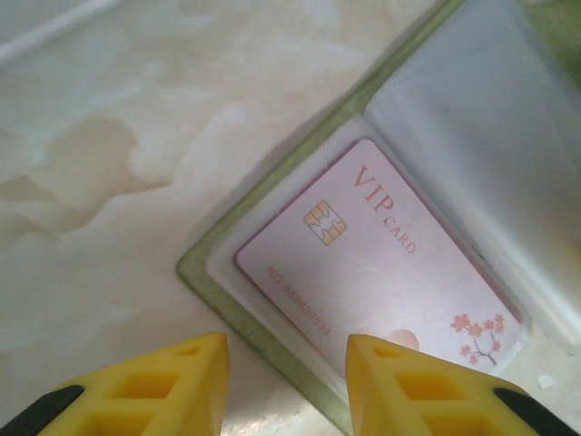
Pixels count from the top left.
How much space is there between your fingertips and the pink VIP card?
(A) 38 mm
(B) 17 mm
A
